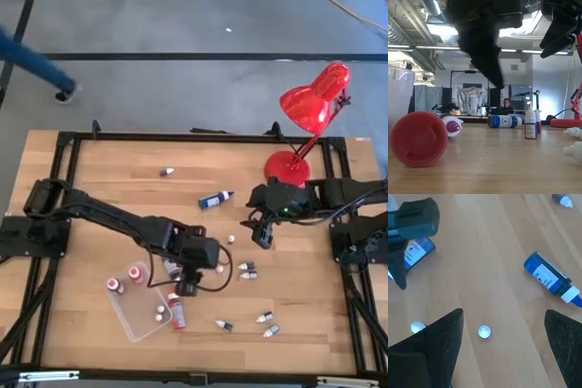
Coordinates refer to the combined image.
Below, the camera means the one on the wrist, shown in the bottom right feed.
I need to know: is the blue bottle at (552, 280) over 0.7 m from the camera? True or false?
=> false
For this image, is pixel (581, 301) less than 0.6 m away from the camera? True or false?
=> true
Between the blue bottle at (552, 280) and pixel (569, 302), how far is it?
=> approximately 0.053 m
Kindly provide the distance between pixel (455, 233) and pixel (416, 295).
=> approximately 0.146 m
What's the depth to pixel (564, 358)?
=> approximately 0.083 m
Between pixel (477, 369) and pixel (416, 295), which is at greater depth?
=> pixel (416, 295)
